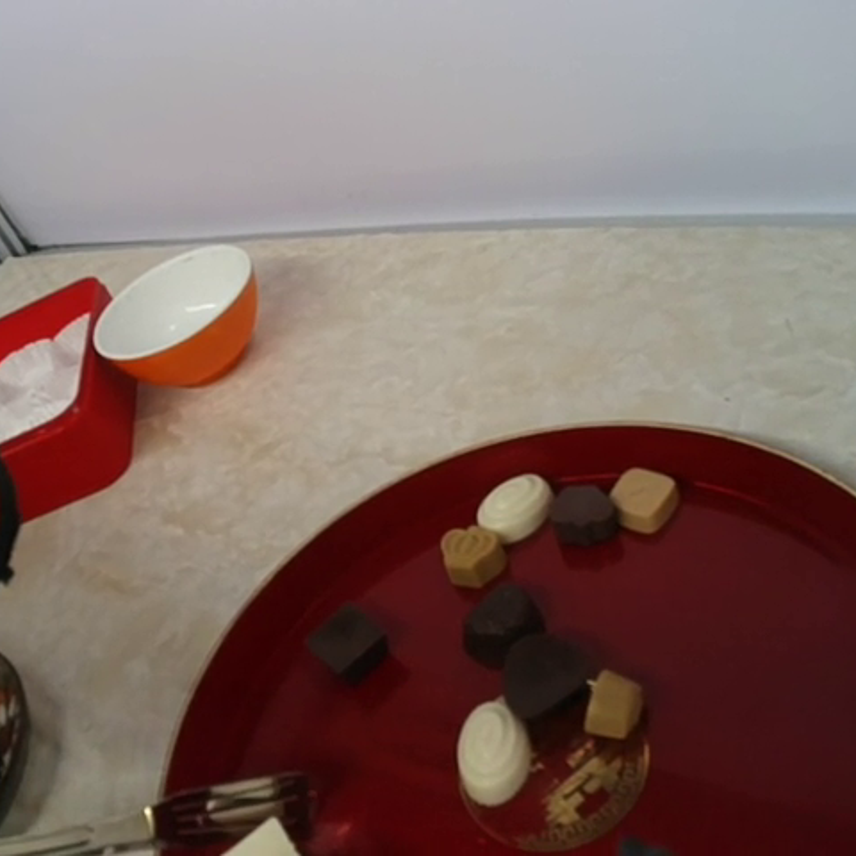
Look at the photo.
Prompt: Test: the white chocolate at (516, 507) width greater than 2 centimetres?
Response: yes

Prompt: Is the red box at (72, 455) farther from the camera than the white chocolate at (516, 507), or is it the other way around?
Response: the red box

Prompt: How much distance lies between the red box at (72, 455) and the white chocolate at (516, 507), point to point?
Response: approximately 27.9 centimetres

